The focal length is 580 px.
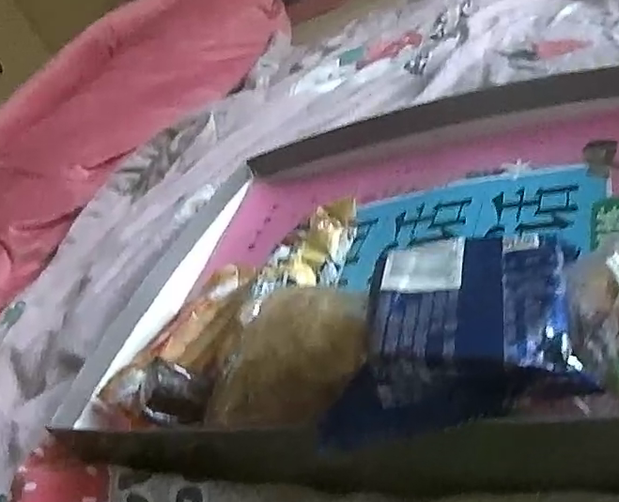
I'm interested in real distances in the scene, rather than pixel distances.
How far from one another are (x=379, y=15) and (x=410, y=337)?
2.781ft

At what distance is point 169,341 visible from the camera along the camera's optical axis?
0.243 meters

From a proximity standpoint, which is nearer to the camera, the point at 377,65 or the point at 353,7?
the point at 377,65

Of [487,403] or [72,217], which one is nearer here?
[487,403]

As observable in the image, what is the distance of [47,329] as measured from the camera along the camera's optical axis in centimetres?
41.6

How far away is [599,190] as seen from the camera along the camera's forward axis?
0.226 meters

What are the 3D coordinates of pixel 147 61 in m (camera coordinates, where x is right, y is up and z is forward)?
(-0.275, 0.329, 0.908)

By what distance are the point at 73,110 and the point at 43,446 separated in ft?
2.289

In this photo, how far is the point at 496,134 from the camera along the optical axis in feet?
1.020

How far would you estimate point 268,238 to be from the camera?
0.340 metres

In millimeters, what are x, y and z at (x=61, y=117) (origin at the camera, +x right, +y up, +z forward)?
(-384, 228, 826)

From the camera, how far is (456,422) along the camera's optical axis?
0.127 metres

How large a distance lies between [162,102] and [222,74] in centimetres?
12.4

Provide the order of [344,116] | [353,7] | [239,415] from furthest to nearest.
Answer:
[353,7] → [344,116] → [239,415]

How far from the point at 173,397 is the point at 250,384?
0.125 ft

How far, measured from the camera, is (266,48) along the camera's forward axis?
3.319 ft

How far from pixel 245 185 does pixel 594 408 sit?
308 millimetres

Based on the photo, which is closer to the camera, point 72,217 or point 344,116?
point 344,116

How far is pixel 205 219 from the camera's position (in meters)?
0.360

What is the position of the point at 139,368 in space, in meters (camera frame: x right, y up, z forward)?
(-0.069, -0.043, 0.222)

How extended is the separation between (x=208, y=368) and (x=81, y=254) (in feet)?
1.242

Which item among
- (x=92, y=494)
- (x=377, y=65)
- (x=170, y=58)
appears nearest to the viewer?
(x=92, y=494)

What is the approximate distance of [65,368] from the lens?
364 mm
